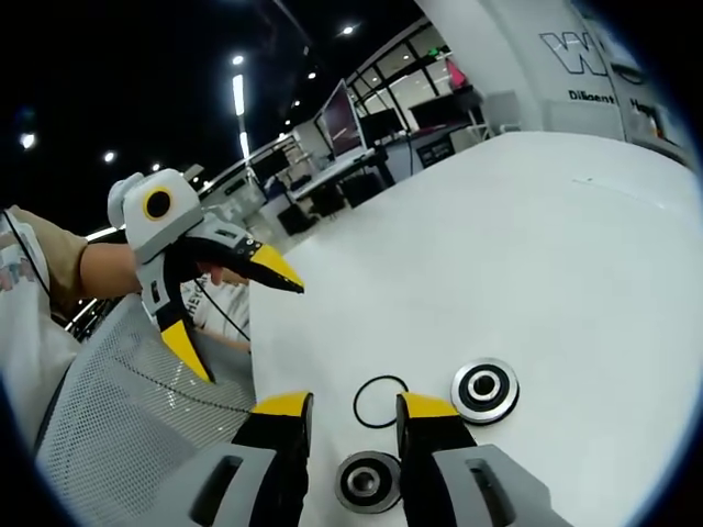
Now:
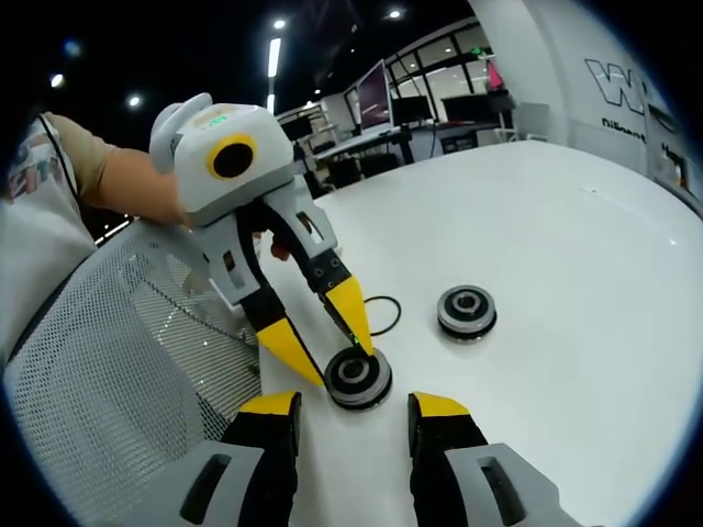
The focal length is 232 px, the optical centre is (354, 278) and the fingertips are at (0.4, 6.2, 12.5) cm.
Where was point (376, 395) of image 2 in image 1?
[390, 505]
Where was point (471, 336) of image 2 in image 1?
[493, 422]
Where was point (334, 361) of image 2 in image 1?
[342, 470]
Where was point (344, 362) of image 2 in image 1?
[352, 473]
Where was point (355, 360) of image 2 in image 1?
[364, 471]
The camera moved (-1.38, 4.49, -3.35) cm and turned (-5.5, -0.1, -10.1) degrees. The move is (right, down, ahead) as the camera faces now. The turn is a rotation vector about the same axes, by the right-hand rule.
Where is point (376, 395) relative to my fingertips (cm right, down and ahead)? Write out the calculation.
Same point in image 1: (390, 505)
Lens distortion: too large to triangulate
Depth ~ 12.1 cm
Right of the camera ~ 1.3 cm
Down from the camera ~ 6.8 cm
Offset = (right, down, depth) - fingertips = (1.3, 6.8, 12.1) - (0.4, 6.2, 12.5) = (0.9, 0.6, -0.4) cm
Is that point where the fingertips would close? yes
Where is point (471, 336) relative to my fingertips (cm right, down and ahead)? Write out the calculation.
Same point in image 1: (493, 422)
Lens distortion: too large to triangulate
Depth ~ 13.4 cm
Right of the camera ~ 7.6 cm
Down from the camera ~ 3.8 cm
Offset = (right, down, depth) - fingertips = (7.6, 3.8, 13.4) - (0.4, 6.2, 12.5) = (7.2, -2.4, 0.9) cm
Is that point where the fingertips would close? no
